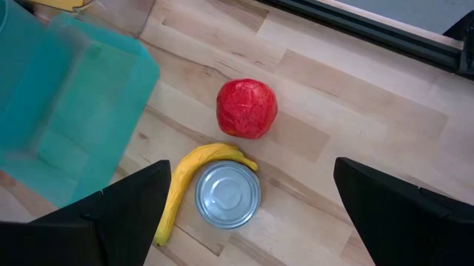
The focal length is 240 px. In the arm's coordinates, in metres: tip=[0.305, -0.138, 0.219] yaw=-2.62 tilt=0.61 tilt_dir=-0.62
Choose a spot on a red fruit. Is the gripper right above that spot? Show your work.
Red fruit: at (247, 106)
Going straight down, the gripper lands at: (290, 178)
Error right in the picture ≈ -0.040 m
Error up in the picture ≈ 0.079 m
Picture right, in the arm's axes = (cos(yaw), sin(yaw)) = (cos(-2.62), sin(-2.62)) = (-0.867, -0.498)
Picture up, in the arm's axes = (-sin(yaw), cos(yaw)) = (0.498, -0.867)
Move = error right · picture right + error up · picture up = -0.040 · (-0.867, -0.498) + 0.079 · (0.498, -0.867) = (0.074, -0.049) m
New position = tip + move = (0.305, -0.138) + (0.074, -0.049) = (0.379, -0.187) m
Length of the move = √(0.074² + (-0.049)²) = 0.089 m
Lined up (within 0.02 m)? 0.089 ≥ 0.02, so no
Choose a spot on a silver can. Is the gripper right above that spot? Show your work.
Silver can: at (227, 187)
Going straight down, the gripper lands at: (290, 178)
Error right in the picture ≈ -0.077 m
Error up in the picture ≈ -0.012 m
Picture right, in the arm's axes = (cos(yaw), sin(yaw)) = (cos(-2.62), sin(-2.62)) = (-0.867, -0.498)
Picture up, in the arm's axes = (-sin(yaw), cos(yaw)) = (0.498, -0.867)
Move = error right · picture right + error up · picture up = -0.077 · (-0.867, -0.498) + (-0.012) · (0.498, -0.867) = (0.061, 0.049) m
New position = tip + move = (0.305, -0.138) + (0.061, 0.049) = (0.366, -0.089) m
Length of the move = √(0.061² + 0.049²) = 0.078 m
Lined up (within 0.02 m)? 0.078 ≥ 0.02, so no
